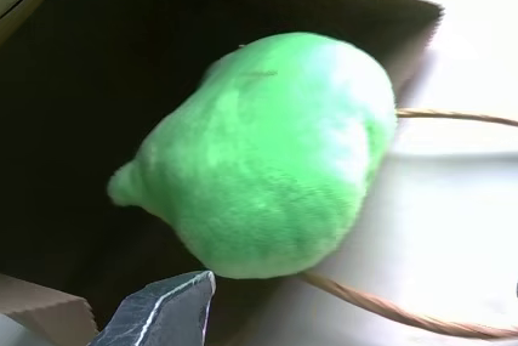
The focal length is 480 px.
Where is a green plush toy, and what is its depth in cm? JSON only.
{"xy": [259, 155], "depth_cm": 13.5}
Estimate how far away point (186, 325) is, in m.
0.083
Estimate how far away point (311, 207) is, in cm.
13.4
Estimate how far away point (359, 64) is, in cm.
15.5
